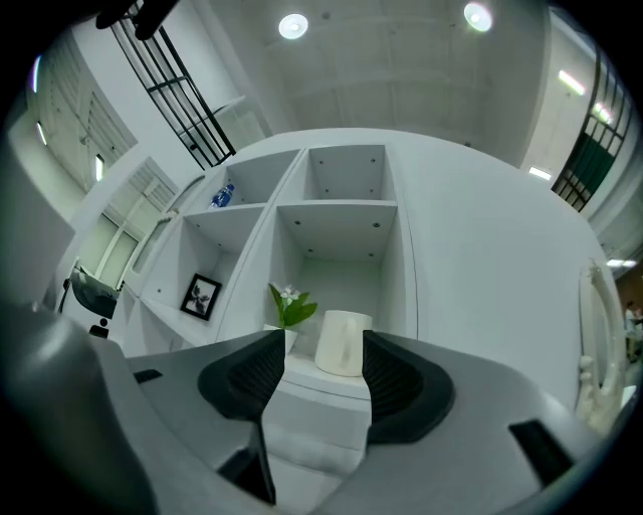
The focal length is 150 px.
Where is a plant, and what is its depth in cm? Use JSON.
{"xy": [287, 312], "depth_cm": 27.4}
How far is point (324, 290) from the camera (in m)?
0.450
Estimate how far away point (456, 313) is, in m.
0.314
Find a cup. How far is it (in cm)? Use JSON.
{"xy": [344, 342], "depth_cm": 18.4}
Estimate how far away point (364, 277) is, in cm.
44.3
